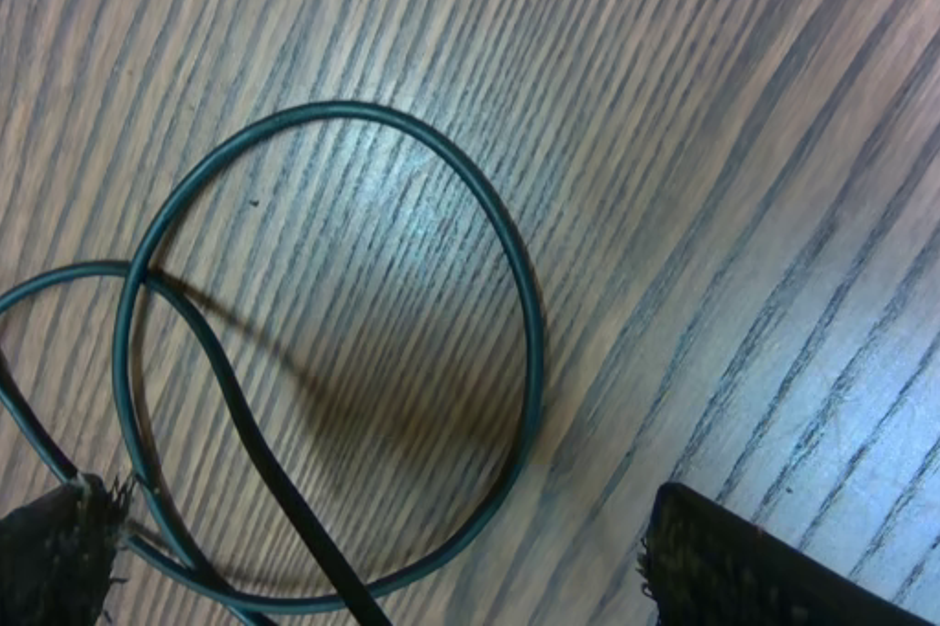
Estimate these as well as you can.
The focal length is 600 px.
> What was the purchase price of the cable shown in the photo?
The price of the cable cannot be determined from the photo.
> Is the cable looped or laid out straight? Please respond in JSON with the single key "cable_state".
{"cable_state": "looped"}
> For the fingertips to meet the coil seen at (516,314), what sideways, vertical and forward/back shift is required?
It's 0.029 m right, 0.009 m up and 0.052 m forward.
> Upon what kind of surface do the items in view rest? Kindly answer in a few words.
A brown wood-grain surface
